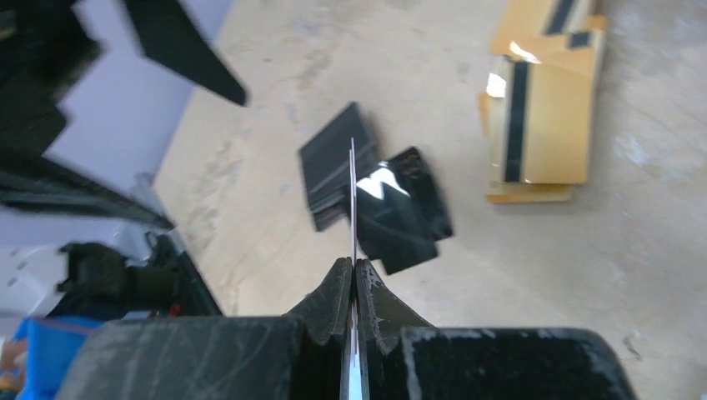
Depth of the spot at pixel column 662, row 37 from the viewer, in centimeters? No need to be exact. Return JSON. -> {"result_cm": 22}
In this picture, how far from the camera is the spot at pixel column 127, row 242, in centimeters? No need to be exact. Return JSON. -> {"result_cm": 68}
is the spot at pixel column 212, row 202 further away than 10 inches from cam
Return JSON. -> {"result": true}
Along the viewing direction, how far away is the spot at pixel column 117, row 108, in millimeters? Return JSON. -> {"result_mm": 618}
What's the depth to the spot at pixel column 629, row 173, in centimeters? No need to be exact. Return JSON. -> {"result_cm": 22}
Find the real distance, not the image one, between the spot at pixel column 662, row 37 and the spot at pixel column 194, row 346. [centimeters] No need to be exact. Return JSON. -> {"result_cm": 30}
